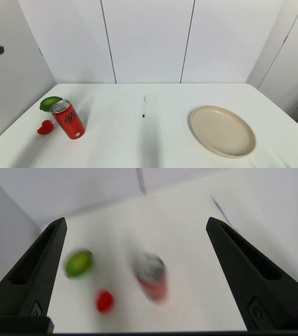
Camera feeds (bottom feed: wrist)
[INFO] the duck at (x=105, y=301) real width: 1.8 in
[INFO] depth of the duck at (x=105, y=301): 18.5 in
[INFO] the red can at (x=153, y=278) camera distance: 13.8 in
